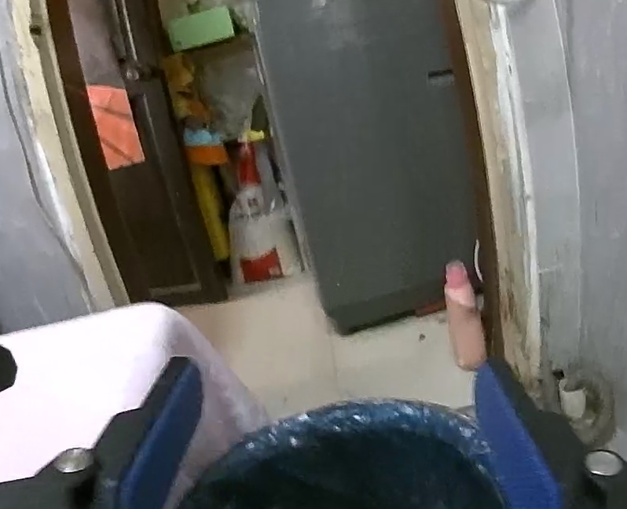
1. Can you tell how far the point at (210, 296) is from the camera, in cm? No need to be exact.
About 164 cm.
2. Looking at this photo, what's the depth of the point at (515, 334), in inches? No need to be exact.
About 34 in.
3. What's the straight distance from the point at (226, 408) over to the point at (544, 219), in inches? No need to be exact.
About 23 in.
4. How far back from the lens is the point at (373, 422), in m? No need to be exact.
About 0.40 m.
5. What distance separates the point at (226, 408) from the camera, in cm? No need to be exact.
About 47 cm.
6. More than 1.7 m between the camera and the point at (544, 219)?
No.
